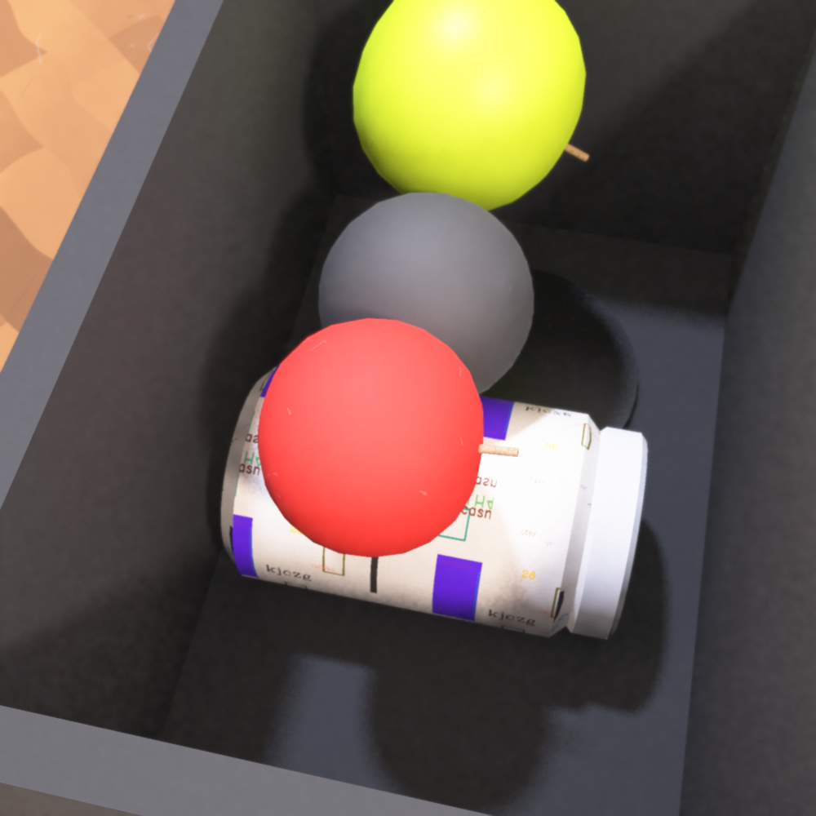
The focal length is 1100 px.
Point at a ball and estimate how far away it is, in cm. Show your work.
Location: (434, 278)
Endpoints: (337, 241), (531, 321)
Span in pixels = √((531 − 337)² + (321 − 241)²) = 210 px
Real span ≈ 6.3 cm
Depth = focal length × real span ÷ span in pixels = 1100 × 6.3 ÷ 210 = 33.0 cm
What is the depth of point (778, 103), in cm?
39.4
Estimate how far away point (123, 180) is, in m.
0.278
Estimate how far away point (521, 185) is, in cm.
34.7
